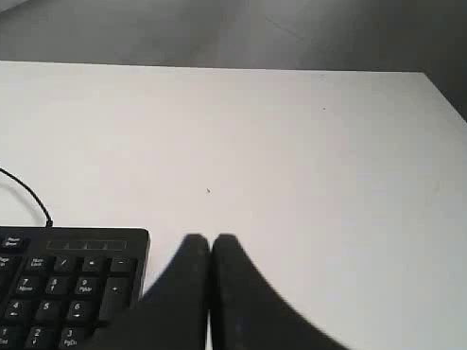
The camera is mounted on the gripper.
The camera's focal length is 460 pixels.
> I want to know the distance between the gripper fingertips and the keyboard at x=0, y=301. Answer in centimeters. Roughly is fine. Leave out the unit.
23
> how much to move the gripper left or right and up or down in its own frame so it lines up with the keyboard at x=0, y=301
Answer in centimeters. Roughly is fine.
left by 13, down by 11
